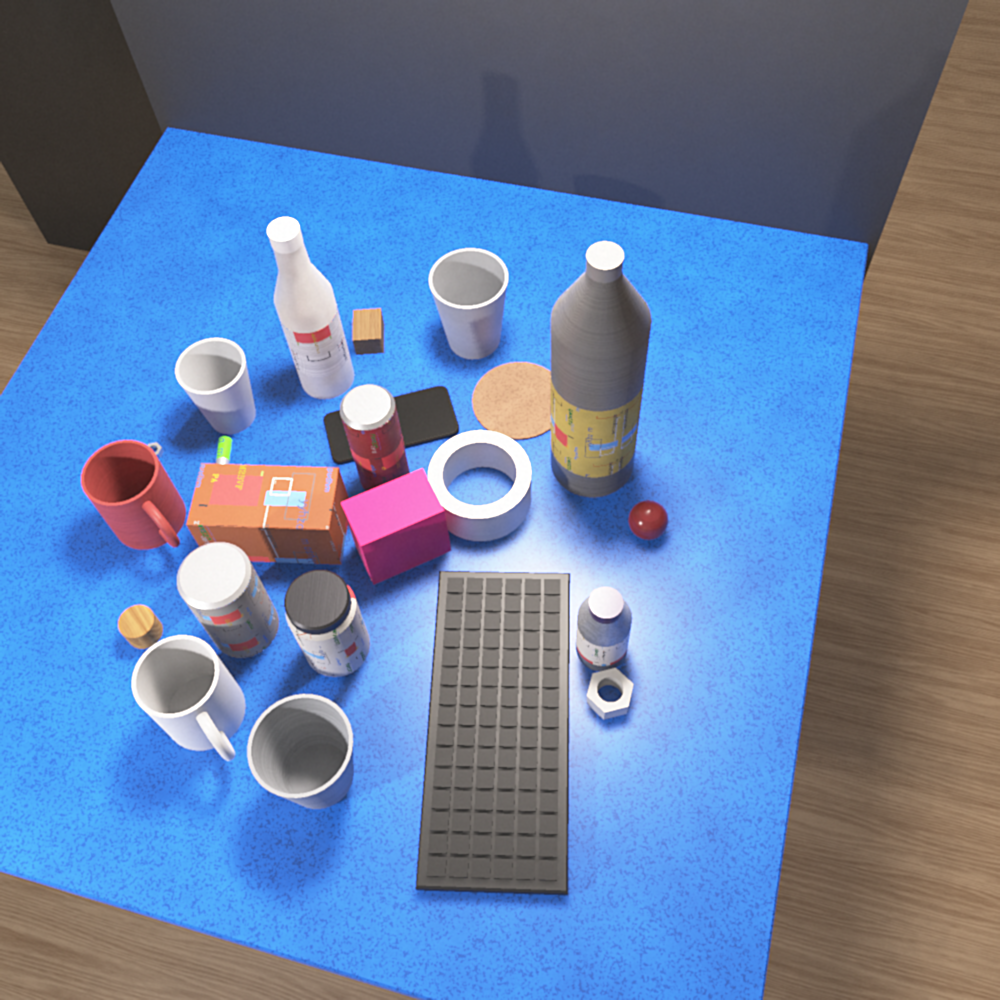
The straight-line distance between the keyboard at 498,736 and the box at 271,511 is 31 cm.
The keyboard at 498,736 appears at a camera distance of 96 cm.
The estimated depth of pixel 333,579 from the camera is 94 cm.
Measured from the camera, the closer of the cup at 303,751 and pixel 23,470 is the cup at 303,751.
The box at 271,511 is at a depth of 102 cm.
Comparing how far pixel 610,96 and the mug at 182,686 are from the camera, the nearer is the mug at 182,686.
